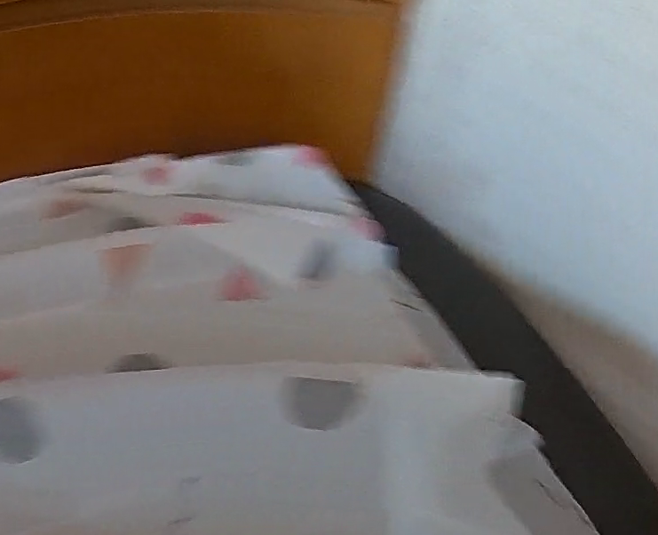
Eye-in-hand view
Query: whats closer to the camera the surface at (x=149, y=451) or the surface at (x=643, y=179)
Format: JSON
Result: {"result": "surface at (x=149, y=451)"}
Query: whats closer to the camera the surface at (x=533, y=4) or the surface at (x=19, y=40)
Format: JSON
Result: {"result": "surface at (x=19, y=40)"}
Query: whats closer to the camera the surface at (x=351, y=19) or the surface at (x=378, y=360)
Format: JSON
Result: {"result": "surface at (x=378, y=360)"}
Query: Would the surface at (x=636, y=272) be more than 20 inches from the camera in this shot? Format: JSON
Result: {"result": false}
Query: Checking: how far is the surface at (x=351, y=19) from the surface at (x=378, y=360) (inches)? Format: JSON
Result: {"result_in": 11.7}
